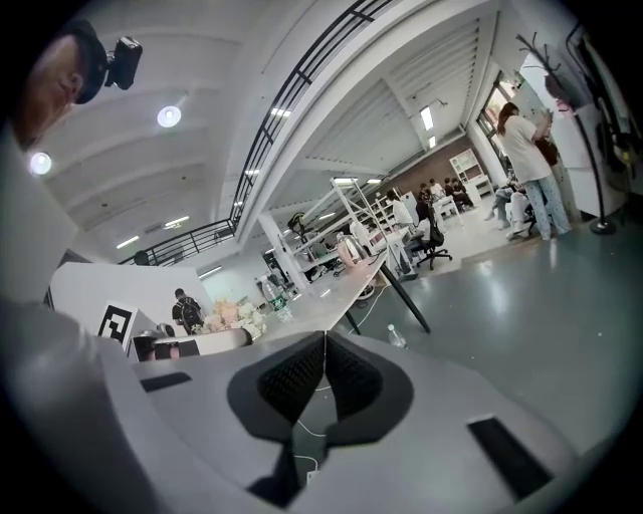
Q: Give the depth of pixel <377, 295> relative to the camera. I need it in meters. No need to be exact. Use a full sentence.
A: Measured from the camera, pixel <377, 295> is 2.01 meters away.
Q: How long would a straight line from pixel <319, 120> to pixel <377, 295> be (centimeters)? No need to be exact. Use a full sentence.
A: The actual distance between pixel <319, 120> and pixel <377, 295> is close to 249 centimeters.
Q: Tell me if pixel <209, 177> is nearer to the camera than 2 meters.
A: no
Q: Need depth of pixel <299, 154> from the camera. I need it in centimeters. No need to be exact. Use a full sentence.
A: Pixel <299, 154> sits 210 centimeters from the camera.
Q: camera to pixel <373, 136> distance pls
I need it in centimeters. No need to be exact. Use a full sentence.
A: Measured from the camera, pixel <373, 136> is 285 centimeters away.
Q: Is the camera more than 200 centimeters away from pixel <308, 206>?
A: yes
